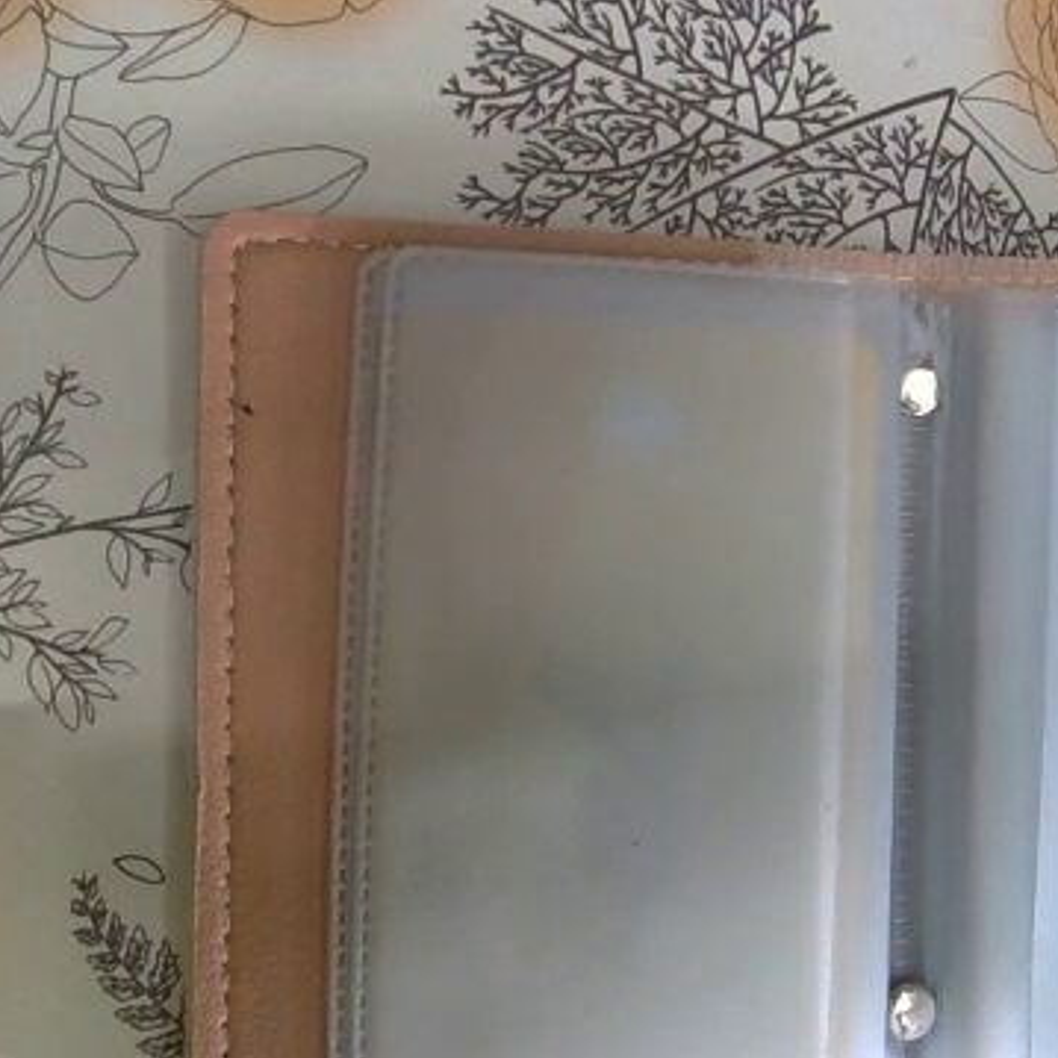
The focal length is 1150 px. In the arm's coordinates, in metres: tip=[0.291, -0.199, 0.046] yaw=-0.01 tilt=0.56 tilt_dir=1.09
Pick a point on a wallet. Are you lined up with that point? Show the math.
Wallet: pixel (711, 626)
Where the gripper would land: (479, 770)
Offset right in the image ≈ 0.025 m
Offset up in the image ≈ 0.014 m
Image right, in the arm's axes = (cos(yaw), sin(yaw)) = (cos(-0.01), sin(-0.01)) = (1.000, -0.010)
Image up, in the arm's axes = (-sin(yaw), cos(yaw)) = (0.010, 1.000)
Move = offset right × image right + offset up × image up = 0.025 × (1.000, -0.010) + 0.014 × (0.010, 1.000) = (0.025, 0.014) m
Goal = tip + move = (0.291, -0.199) + (0.025, 0.014) = (0.316, -0.185) m
Length of the move = √(0.025² + 0.014²) = 0.029 m
Lined up (within 0.02 m)? 0.029 ≥ 0.02, so no
